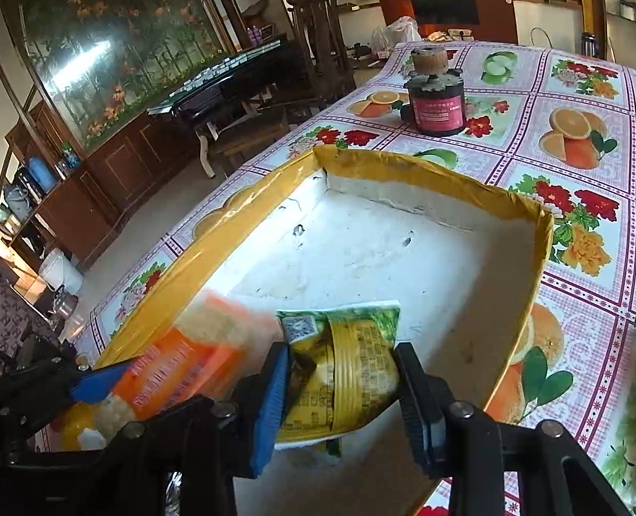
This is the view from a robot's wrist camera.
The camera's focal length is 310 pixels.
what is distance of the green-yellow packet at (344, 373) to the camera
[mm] 100 millimetres
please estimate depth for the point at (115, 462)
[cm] 5.3 centimetres
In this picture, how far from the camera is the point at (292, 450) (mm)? 134 millimetres
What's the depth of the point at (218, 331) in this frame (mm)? 168 millimetres
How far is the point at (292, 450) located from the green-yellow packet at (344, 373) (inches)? 2.8 inches
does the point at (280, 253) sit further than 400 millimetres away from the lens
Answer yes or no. no
